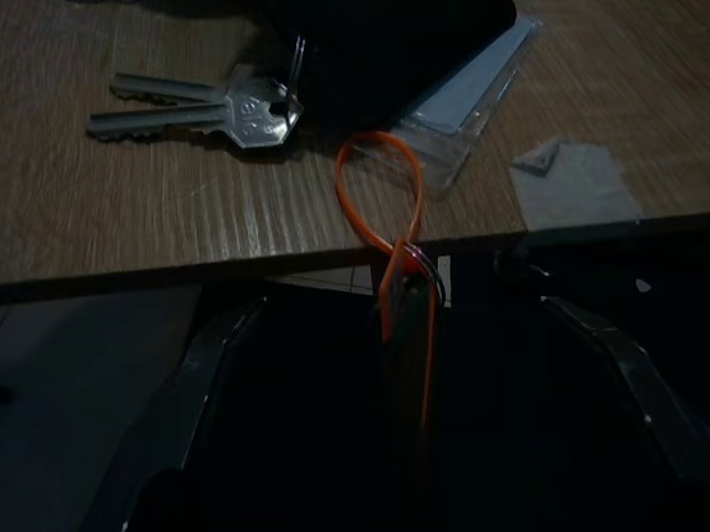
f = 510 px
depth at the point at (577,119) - 17.3 cm
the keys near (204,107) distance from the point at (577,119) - 12.3 cm
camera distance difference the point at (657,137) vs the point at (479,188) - 2.4 cm
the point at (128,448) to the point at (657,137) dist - 18.3 cm
